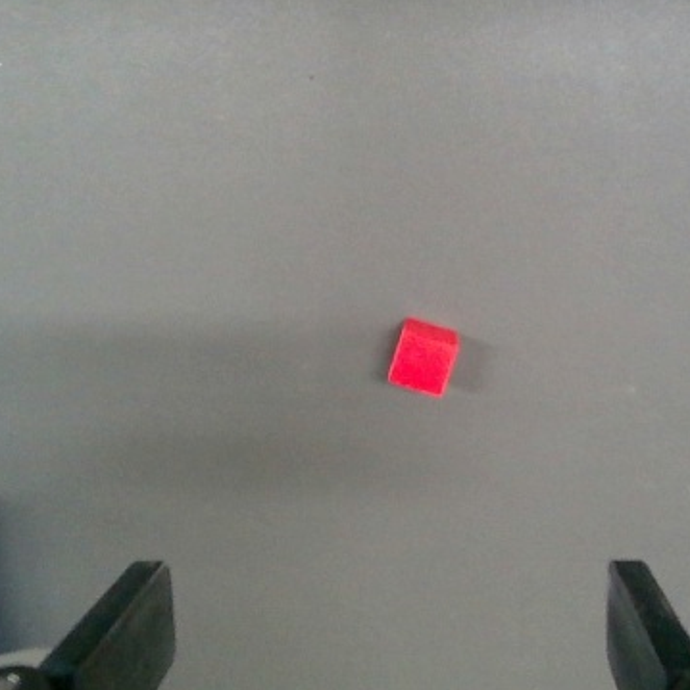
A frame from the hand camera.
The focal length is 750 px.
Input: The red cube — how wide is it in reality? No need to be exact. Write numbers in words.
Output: Four centimetres.
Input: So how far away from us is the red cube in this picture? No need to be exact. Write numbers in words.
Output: Forty-six centimetres.
